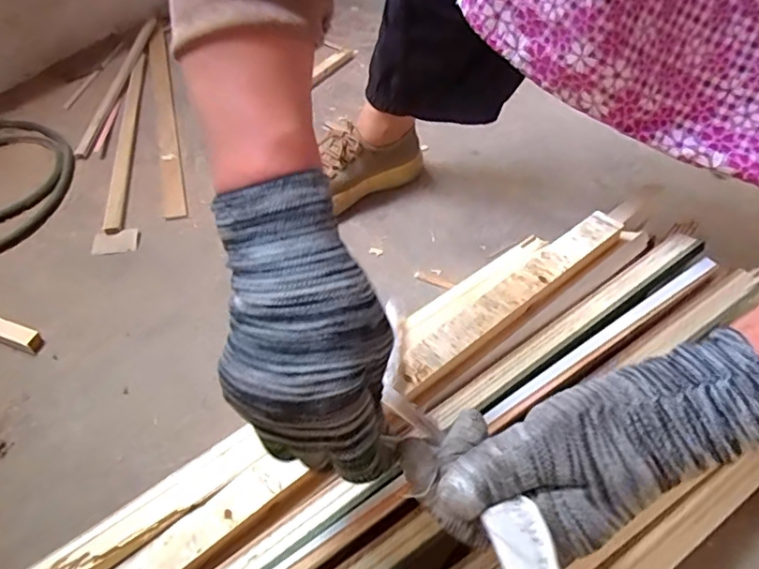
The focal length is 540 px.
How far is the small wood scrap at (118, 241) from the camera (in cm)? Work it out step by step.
Edge pixels: (92, 245), (139, 238)
True size ≈ 6.6 cm
Apparent size = sqrt((139 - 92)^2 + (245 - 238)^2) = 48 px
Depth = focal length * true size / apparent size = 540 * 6.6 / 48 = 74.2 cm
